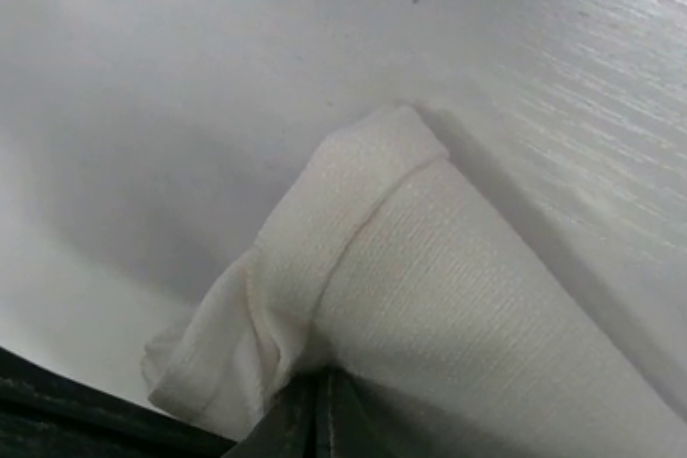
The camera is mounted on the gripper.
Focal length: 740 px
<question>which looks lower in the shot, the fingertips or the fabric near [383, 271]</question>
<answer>the fingertips</answer>
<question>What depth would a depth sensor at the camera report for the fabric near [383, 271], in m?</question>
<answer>0.127</answer>
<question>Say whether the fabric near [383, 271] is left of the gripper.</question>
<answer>no</answer>
